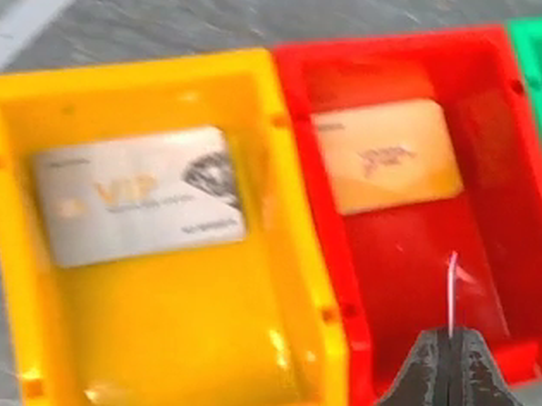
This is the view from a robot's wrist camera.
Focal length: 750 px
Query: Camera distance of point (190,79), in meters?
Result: Maybe 0.339 m.
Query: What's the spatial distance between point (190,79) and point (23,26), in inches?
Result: Roughly 4.9 in.
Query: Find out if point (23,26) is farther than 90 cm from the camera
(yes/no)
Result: no
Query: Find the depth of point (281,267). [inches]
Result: It's roughly 14.3 in from the lens.
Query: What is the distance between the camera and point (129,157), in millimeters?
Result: 387 mm.
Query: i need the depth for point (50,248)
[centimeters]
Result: Its depth is about 37.5 cm.
